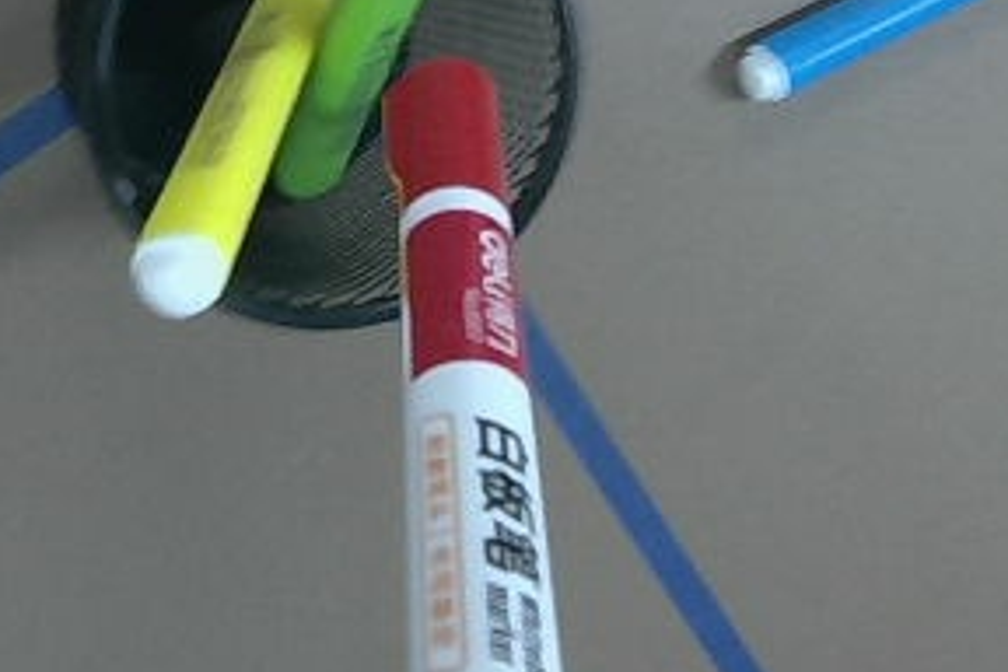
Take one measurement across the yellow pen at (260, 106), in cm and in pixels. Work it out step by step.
Actual size ≈ 1.5 cm
Endpoints: (212, 87), (290, 118)
Size in pixels = sqrt((290 - 212)^2 + (118 - 87)^2) = 84 px
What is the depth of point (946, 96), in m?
0.453
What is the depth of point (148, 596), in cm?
39.3
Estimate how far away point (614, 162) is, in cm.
42.3
